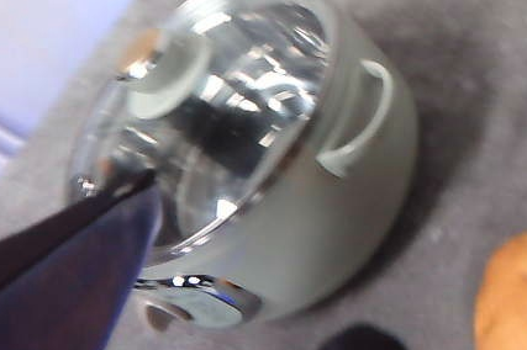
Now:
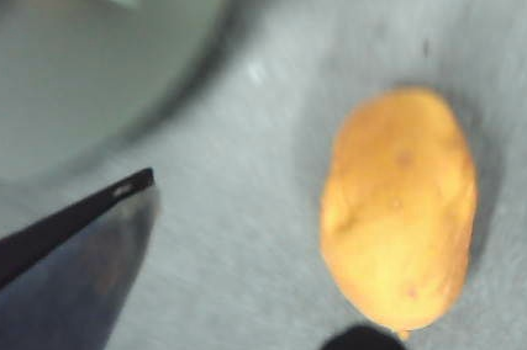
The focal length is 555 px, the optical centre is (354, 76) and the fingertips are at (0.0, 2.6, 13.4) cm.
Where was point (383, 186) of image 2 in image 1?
[511, 295]
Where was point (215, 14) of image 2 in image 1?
[402, 189]
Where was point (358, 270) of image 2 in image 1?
out of view
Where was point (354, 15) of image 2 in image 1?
[505, 186]
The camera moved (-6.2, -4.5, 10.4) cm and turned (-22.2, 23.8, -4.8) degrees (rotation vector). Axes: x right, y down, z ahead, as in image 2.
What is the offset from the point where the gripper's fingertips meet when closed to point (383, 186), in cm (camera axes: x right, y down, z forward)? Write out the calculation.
In image 1: (511, 295)
Lens distortion: small
Without the rotation = (511, 295) rotated by (22.2, -23.8, 4.8) degrees = (262, 67)
Shift in x = 262 - 383 = -121 px
Pixels from centre = 262 - 354 = -92 px
Depth = (focal length * move right - pixels from centre * move ahead) / shift = (555 * (-6.2) - (-92) * 10.4) / (-121) = (-3441 - (-956.8)) / (-121) = -2484.2 / (-121) = 20.5 cm
Right of the camera = (x - centre x) * depth / focal length = (383 - 354) * 20.5 / 555 = 1.1 cm
Down from the camera = (y - centre y) * depth / focal length = (186 - 76) * 20.5 / 555 = 4.1 cm
Offset = (right, down, depth) - fingertips = (1.1, 4.1, 20.5) - (0.0, 2.6, 13.4) = (1.1, 1.5, 7.1) cm
Between the fingers? no
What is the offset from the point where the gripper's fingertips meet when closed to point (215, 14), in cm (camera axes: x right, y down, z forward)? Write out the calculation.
In image 1: (402, 189)
Lens distortion: small
Without the rotation = (402, 189) rotated by (22.2, -23.8, 4.8) degrees = (161, -38)
Shift in x = 161 - 215 = -54 px
Pixels from centre = 161 - 354 = -193 px
Depth = (focal length * move right - pixels from centre * move ahead) / shift = (555 * (-6.2) - (-193) * 10.4) / (-54) = (-3441 - (-2007.2)) / (-54) = -1433.8 / (-54) = 26.6 cm
Right of the camera = (x - centre x) * depth / focal length = (215 - 354) * 26.6 / 555 = -6.7 cm
Down from the camera = (y - centre y) * depth / focal length = (14 - 76) * 26.6 / 555 = -3.0 cm
Offset = (right, down, depth) - fingertips = (-6.7, -3.0, 26.6) - (0.0, 2.6, 13.4) = (-6.7, -5.6, 13.2) cm
Between the fingers? no
